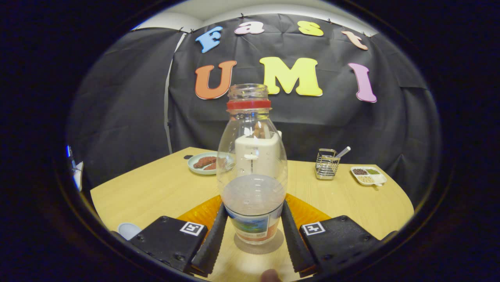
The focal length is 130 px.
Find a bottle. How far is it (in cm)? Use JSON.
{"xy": [252, 169], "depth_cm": 8.8}
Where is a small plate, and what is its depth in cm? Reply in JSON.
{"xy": [212, 154], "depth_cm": 63.1}
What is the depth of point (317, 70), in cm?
53.0
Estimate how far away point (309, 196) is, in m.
0.318
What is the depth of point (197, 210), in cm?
9.7
